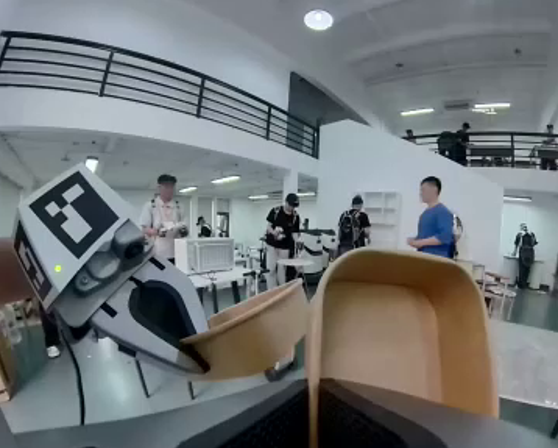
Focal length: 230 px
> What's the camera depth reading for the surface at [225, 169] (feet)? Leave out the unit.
16.7
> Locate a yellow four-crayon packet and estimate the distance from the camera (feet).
No yellow four-crayon packet visible.
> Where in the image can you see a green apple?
Not visible.
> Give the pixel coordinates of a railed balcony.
[134, 77]
